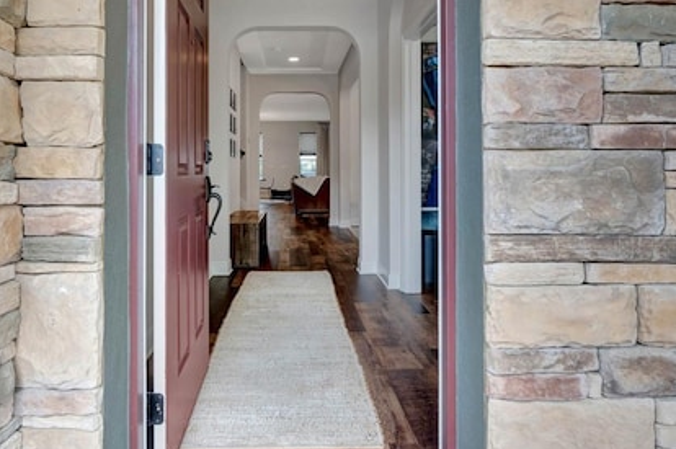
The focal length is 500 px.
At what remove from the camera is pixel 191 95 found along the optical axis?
1.99 m

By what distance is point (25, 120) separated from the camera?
4.02 feet

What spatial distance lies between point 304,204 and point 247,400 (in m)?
8.31

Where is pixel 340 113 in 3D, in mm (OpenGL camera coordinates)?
(29, 1984, -8838)

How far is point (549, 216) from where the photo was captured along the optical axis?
1.35 meters

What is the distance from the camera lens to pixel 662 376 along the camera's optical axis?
55.1 inches

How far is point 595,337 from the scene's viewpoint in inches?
54.4

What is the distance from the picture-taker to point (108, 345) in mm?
1336

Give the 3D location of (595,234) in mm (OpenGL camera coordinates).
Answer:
(656, -19, -1365)

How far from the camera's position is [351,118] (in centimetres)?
835

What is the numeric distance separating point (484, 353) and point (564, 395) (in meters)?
0.22

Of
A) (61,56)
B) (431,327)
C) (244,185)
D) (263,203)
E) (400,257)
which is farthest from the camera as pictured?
(263,203)

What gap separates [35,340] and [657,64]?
1752mm

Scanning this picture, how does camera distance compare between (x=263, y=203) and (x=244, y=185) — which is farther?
(x=263, y=203)

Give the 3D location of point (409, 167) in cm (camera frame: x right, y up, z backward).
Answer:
(56, 47, -410)

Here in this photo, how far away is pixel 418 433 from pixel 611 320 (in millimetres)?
923

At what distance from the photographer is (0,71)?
1144mm

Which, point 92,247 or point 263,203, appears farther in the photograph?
point 263,203

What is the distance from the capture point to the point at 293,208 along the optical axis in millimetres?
12074

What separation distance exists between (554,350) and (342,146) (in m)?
7.71

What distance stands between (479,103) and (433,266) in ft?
10.4

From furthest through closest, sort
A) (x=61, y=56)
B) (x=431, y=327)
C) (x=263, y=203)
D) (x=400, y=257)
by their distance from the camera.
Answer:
(x=263, y=203) > (x=400, y=257) > (x=431, y=327) > (x=61, y=56)

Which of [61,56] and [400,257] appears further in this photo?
[400,257]
